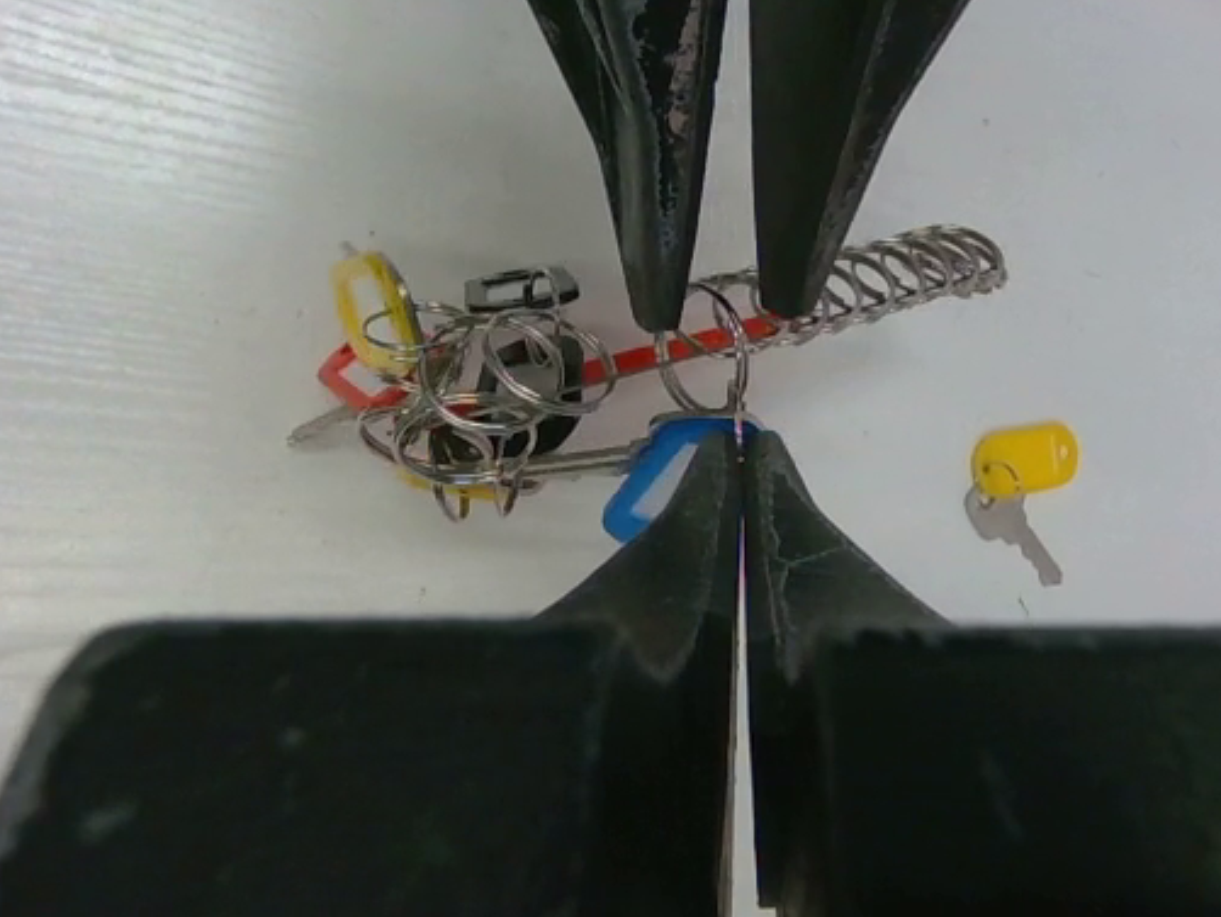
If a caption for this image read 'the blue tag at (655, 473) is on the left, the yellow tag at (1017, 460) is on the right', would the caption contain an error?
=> no
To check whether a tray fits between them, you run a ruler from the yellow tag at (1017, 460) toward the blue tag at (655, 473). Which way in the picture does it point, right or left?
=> left
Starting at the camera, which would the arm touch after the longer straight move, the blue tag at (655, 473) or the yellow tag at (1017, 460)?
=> the yellow tag
